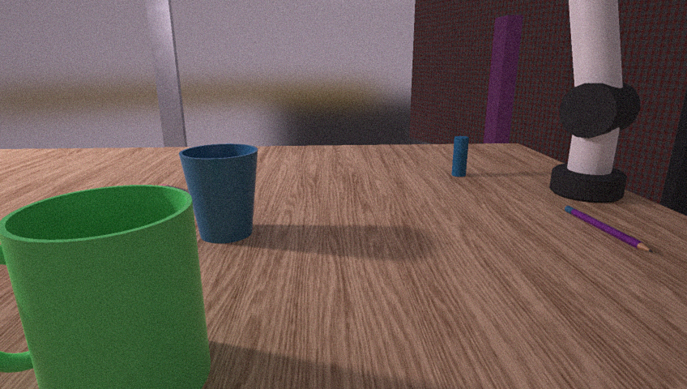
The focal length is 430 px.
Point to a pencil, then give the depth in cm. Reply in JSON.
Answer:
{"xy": [608, 228], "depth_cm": 47.5}

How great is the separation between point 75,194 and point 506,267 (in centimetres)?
35.1

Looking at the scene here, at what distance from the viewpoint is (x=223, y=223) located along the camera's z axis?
445mm

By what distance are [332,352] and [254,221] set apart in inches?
10.30

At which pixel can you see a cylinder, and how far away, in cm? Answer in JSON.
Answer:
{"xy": [460, 156], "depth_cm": 69.6}

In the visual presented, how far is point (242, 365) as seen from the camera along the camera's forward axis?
0.273m

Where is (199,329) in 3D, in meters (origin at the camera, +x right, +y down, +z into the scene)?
(-0.083, 0.078, 0.249)

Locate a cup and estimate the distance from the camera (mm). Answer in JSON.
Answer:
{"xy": [221, 189], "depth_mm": 429}

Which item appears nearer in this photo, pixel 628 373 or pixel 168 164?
pixel 628 373

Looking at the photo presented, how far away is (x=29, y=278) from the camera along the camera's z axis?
0.194 m

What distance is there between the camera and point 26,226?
231mm

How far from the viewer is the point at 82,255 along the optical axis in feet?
0.625

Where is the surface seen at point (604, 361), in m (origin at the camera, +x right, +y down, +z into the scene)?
(0.168, 0.107, 0.276)

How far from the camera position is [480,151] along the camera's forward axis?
89.9cm

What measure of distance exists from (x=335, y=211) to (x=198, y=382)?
0.319 meters

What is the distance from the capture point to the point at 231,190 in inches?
17.07

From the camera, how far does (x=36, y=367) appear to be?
0.711 feet

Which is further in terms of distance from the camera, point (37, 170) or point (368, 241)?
point (37, 170)

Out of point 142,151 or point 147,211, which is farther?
point 142,151

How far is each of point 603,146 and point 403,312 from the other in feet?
1.364
